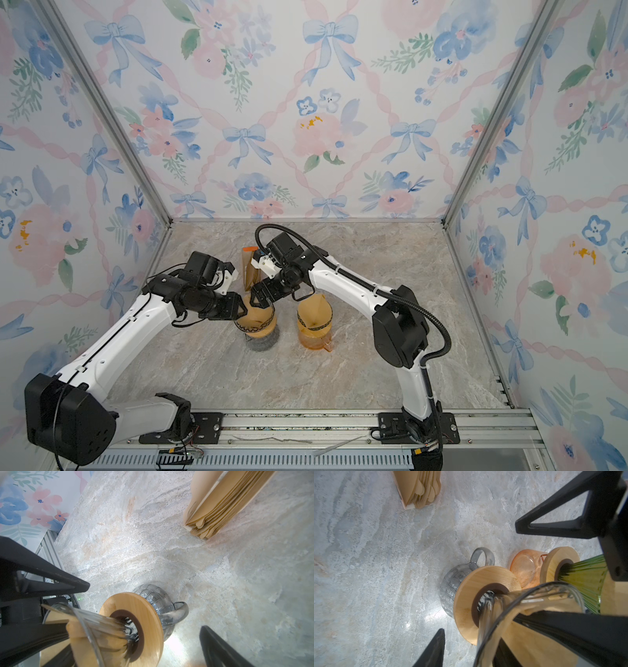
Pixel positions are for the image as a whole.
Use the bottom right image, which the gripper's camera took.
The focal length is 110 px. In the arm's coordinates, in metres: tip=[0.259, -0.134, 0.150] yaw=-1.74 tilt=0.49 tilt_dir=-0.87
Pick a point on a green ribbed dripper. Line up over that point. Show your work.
Green ribbed dripper: at (586, 580)
Spot straight below the gripper: (457, 615)
Gap right in the picture ~ 0.171 m
Gap up in the picture ~ 0.034 m
Picture right, in the arm's axes = (cos(yaw), sin(yaw)) = (cos(-1.74), sin(-1.74)) = (-0.168, -0.986)
Picture up, in the arm's axes = (-sin(yaw), cos(yaw)) = (0.986, -0.168)
Move = gap right * picture right + gap up * picture up = 0.171 * (-0.168, -0.986) + 0.034 * (0.986, -0.168) = (0.005, -0.174) m
Target = tip + move = (0.259, -0.134) + (0.005, -0.174) = (0.264, -0.308) m
Distance to move = sqrt(0.005**2 + (-0.174)**2) = 0.174 m
Lined up already (within 0.02 m)? 0.174 >= 0.02, so no
